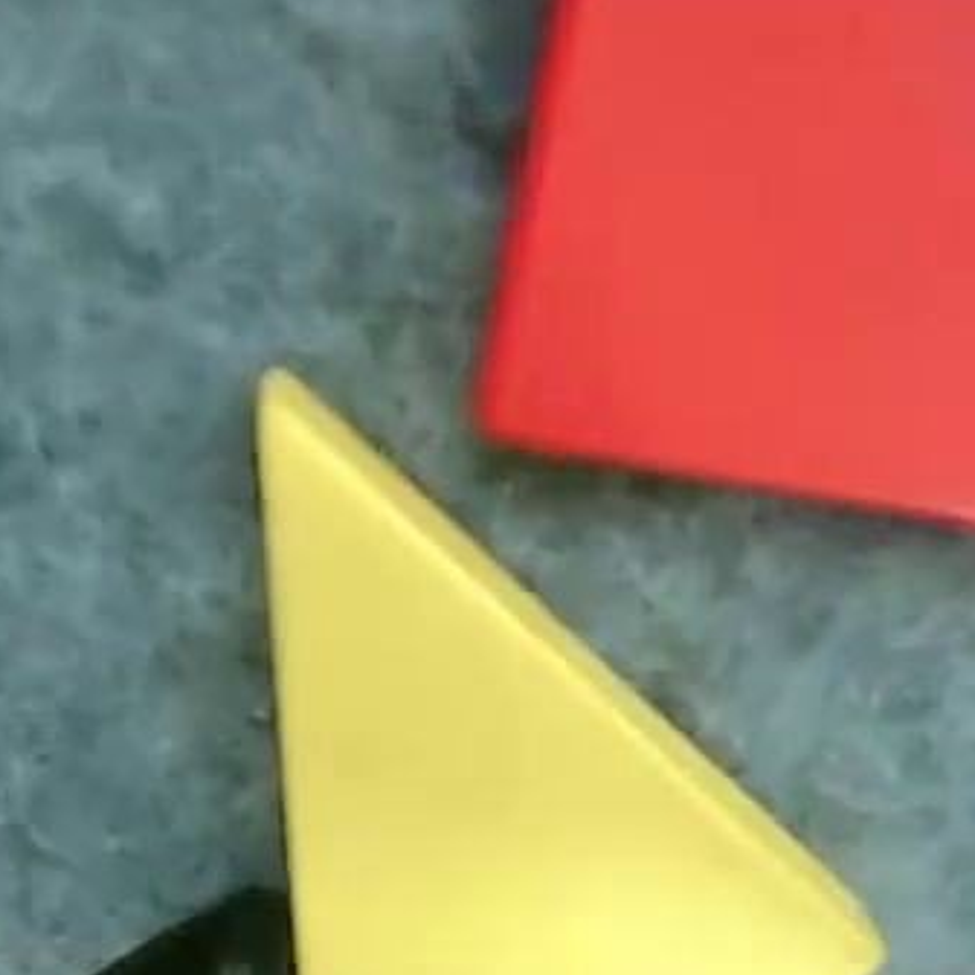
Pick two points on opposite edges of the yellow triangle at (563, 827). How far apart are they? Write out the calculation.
True size ≈ 3.9 cm
Endpoints: (288, 848), (768, 813)
Apparent size = √((768 - 288)² + (848 - 813)²) = 481 px
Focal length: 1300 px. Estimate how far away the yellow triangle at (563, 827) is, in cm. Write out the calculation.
Depth = focal length × true size / apparent size = 1300 × 3.9 / 481 = 10.5 cm
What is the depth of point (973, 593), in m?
0.099
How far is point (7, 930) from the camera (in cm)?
11.8
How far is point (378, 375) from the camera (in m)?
0.094
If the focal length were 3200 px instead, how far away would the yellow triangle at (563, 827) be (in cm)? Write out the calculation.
Depth = focal length × true size / apparent size = 3200 × 3.9 / 481 = 25.9 cm
